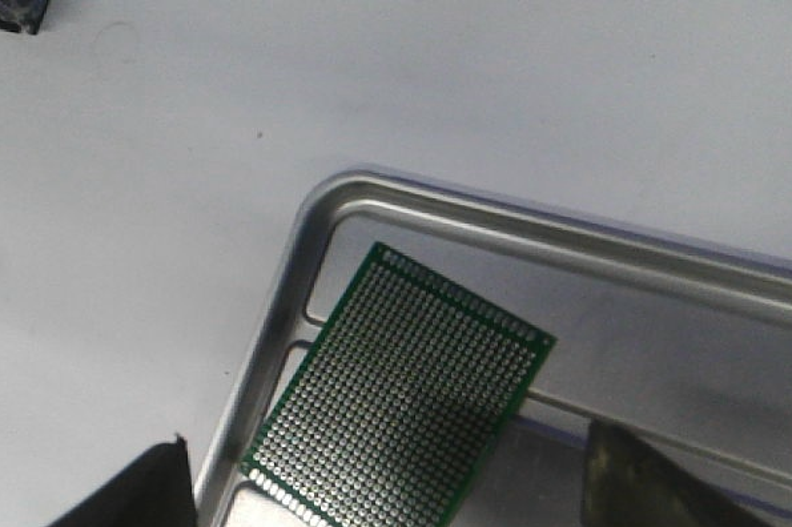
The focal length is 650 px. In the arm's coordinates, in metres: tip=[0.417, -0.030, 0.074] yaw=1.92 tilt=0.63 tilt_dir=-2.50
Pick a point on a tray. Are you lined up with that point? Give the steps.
Tray: pixel (679, 349)
Where the gripper would land if lowered straight down: (442, 477)
Error right in the image: about 0.063 m
Error up in the image: about 0.031 m
Image right, in the arm's axes = (cos(yaw), sin(yaw)) = (cos(1.92), sin(1.92)) = (-0.342, 0.940)
Image up, in the arm's axes = (-sin(yaw), cos(yaw)) = (-0.940, -0.342)
Move = error right * image right + error up * image up = 0.063 * (-0.342, 0.940) + 0.031 * (-0.940, -0.342) = (-0.051, 0.049) m
Goal = tip + move = (0.417, -0.030) + (-0.051, 0.049) = (0.366, 0.019) m
Length of the move = sqrt((-0.051)^2 + 0.049^2) = 0.071 m
Lined up (within 0.02 m)? 0.071 >= 0.02, so no
